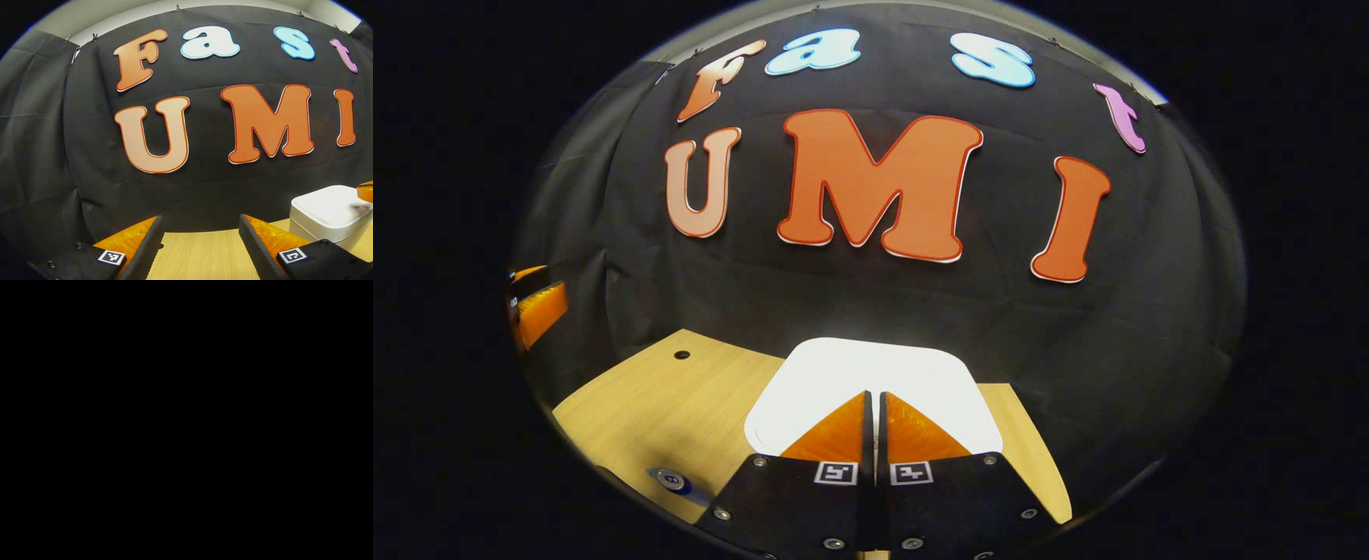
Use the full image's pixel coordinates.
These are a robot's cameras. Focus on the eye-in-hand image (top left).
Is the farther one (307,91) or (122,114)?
(122,114)

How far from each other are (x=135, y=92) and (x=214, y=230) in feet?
1.64

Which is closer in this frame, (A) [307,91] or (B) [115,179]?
(A) [307,91]

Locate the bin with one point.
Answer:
(316, 227)

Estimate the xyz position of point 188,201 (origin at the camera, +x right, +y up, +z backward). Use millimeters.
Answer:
(1, -188, -381)

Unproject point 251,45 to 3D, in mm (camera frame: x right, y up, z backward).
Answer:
(169, 305, -320)

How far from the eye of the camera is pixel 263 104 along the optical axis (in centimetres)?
32.7

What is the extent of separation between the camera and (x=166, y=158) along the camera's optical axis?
0.38m

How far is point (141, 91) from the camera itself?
39.7cm

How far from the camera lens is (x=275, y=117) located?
32.3cm

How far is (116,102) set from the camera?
1.367ft

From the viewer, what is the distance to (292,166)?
0.32 meters

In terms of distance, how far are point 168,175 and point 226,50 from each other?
40.7cm

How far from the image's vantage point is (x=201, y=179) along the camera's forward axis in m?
0.37

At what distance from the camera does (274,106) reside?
1.056ft

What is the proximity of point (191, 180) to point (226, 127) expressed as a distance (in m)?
0.17

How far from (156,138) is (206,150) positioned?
0.13 meters
